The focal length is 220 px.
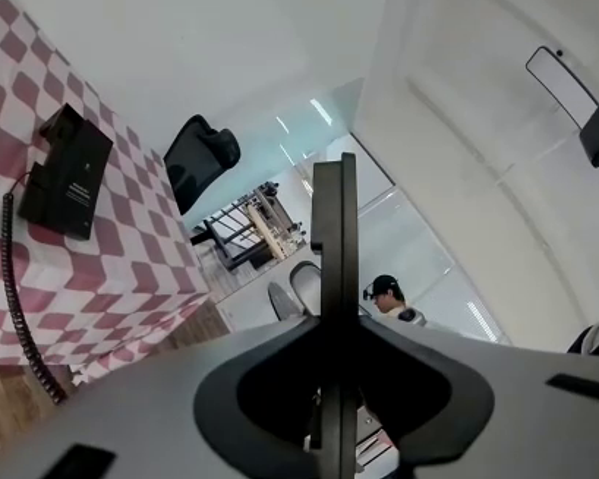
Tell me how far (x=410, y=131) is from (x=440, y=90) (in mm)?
609

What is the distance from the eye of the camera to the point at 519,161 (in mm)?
1501

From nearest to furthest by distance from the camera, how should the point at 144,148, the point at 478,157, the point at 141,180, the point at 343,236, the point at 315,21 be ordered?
the point at 343,236
the point at 141,180
the point at 144,148
the point at 315,21
the point at 478,157

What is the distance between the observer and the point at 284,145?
2.093m

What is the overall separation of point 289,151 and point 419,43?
6.234 ft

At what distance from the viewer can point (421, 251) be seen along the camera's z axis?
2150 millimetres

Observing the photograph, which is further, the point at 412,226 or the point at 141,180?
the point at 412,226

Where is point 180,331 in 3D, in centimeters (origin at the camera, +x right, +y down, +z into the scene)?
(-111.8, 87.2, 197.0)

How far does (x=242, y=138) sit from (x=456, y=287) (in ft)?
8.519

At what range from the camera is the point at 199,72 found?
1.053 meters

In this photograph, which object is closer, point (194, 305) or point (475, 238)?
point (194, 305)

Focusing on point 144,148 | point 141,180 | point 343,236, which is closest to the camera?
point 343,236

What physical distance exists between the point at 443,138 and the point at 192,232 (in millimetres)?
3301

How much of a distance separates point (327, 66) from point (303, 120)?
1.831 feet

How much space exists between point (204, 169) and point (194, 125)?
0.324 meters

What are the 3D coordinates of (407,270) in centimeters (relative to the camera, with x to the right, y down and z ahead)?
(112.5, 34.7, 216.1)

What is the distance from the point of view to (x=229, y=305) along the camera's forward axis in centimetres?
232.3

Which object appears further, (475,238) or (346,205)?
(475,238)

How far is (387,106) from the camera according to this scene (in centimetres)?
230.9

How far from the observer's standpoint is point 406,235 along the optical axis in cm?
219.1

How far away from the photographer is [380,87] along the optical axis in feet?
6.940

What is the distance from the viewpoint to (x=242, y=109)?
145.9 cm

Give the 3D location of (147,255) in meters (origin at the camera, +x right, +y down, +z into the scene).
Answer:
(-0.345, 0.043, 0.470)
